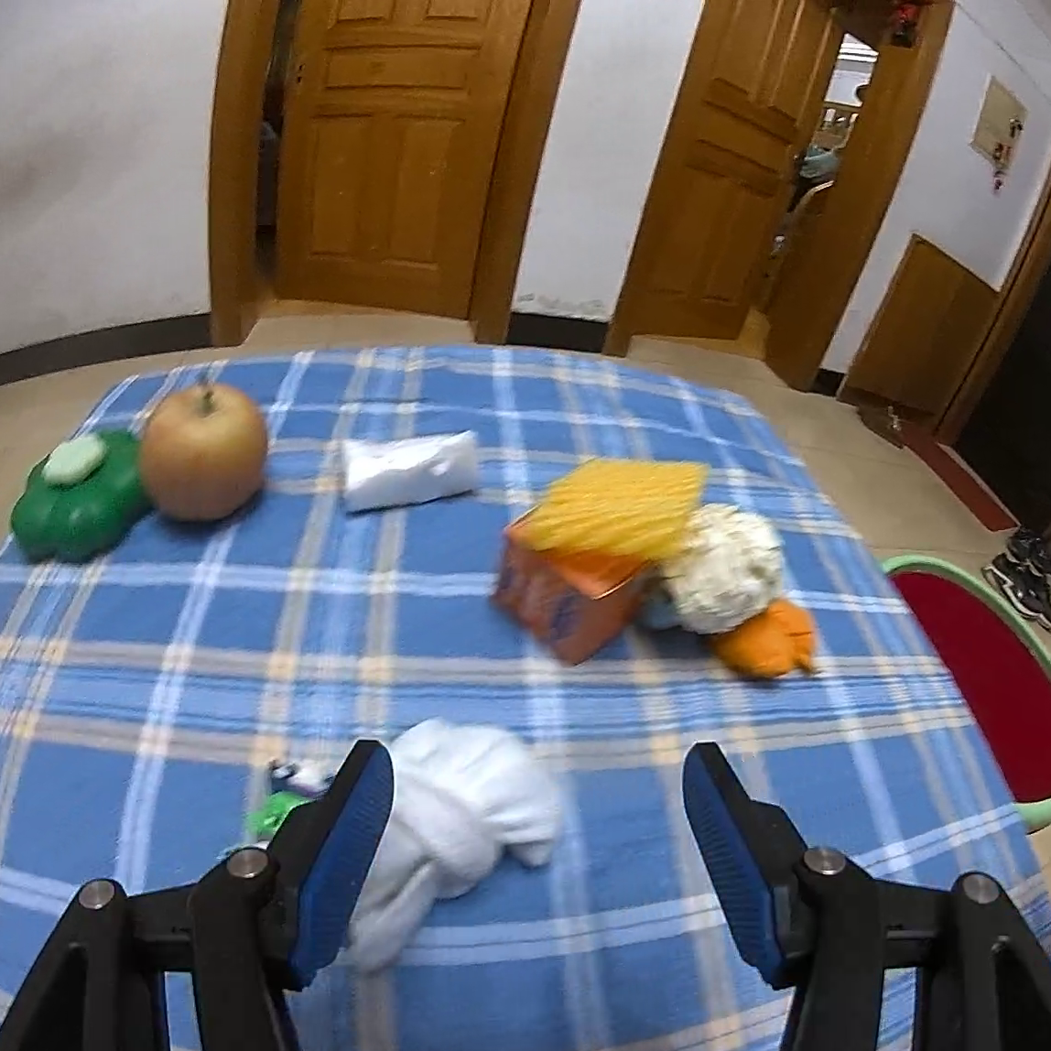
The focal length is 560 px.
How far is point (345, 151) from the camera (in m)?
1.36
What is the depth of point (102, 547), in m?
0.21
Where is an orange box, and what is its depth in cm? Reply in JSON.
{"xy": [574, 597], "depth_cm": 20.9}
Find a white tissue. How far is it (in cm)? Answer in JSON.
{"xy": [437, 464], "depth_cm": 27.3}
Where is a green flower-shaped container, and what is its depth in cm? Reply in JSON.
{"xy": [70, 523], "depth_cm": 19.9}
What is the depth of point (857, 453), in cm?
183.4
